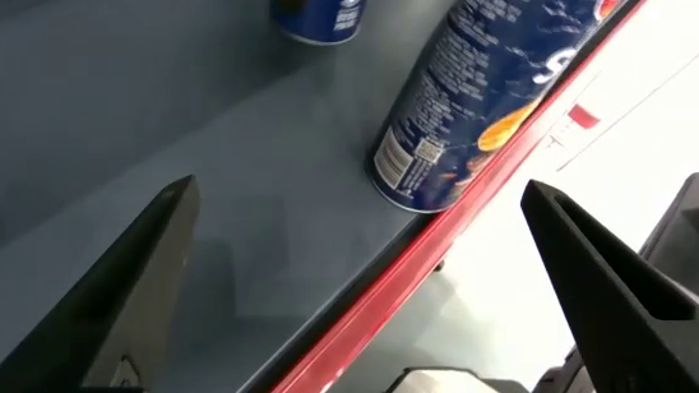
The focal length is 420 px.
(1) What's the straight distance from the point at x=342, y=26 over to the point at x=394, y=338, in millimeters?
Solution: Around 987 millimeters.
(2) What's the straight distance from the point at x=329, y=103 over to the point at x=170, y=272, in millimeters?
Solution: Around 208 millimeters.
(3) What's the straight distance from the point at x=429, y=17 over to the point at x=276, y=189, in millimeters?
Solution: Around 214 millimeters.
